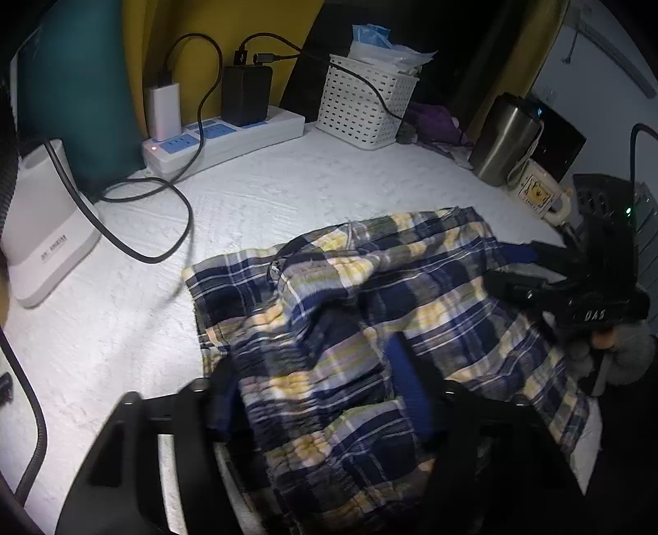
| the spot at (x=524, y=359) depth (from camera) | 0.123 metres |
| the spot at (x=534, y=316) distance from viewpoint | 0.155 metres |
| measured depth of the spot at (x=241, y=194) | 0.195 metres |
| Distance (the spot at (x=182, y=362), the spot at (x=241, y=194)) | 0.142 metres |
